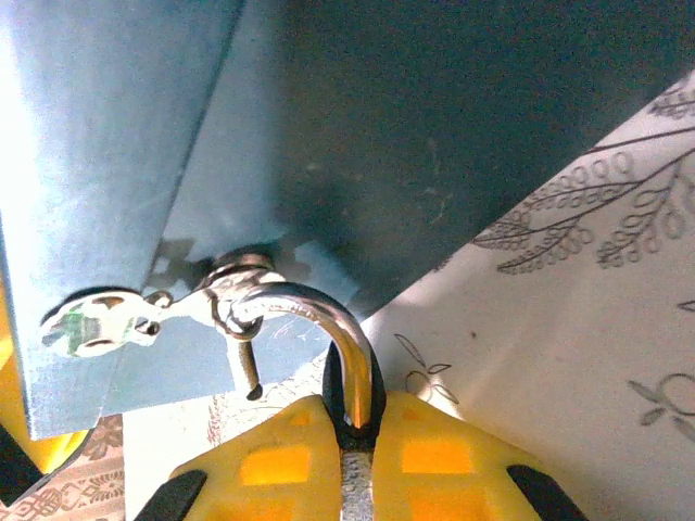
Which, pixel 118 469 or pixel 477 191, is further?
pixel 118 469

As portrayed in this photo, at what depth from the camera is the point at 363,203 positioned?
2.67 inches

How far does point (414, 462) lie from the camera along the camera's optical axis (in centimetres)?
7.1

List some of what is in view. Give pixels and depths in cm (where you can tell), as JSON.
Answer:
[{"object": "padlock", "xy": [339, 338], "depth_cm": 7.8}, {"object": "small metal ring", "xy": [235, 284]}, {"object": "tin", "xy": [357, 119], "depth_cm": 5.3}]

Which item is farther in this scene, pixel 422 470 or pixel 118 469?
pixel 118 469

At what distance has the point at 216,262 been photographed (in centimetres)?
7.1

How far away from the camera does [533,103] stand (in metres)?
0.057

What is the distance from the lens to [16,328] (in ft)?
0.215

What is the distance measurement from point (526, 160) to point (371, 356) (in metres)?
0.046

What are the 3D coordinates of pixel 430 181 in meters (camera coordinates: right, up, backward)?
(0.013, 0.012, -0.067)

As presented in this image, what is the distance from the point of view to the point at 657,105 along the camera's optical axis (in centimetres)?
5.9

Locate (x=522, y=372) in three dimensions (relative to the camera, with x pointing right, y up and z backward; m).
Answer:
(0.031, -0.020, -0.077)

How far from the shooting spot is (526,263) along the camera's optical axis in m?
0.076

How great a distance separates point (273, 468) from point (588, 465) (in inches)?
2.03

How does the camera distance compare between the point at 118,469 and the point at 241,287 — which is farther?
the point at 118,469

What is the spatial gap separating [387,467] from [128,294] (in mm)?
48

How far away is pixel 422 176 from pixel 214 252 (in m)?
0.035

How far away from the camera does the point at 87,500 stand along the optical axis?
1.735 ft
